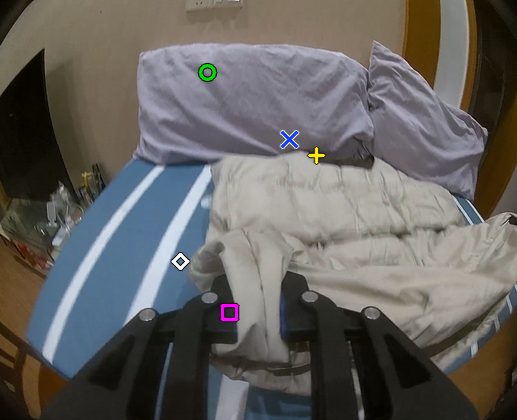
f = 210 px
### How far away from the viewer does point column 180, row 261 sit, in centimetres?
26.7

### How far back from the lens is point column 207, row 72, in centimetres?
38.6

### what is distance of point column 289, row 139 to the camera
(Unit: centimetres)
46.1

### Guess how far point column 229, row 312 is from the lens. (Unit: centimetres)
7.6

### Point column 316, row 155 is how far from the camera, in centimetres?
49.6

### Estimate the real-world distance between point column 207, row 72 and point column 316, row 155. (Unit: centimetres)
33.9

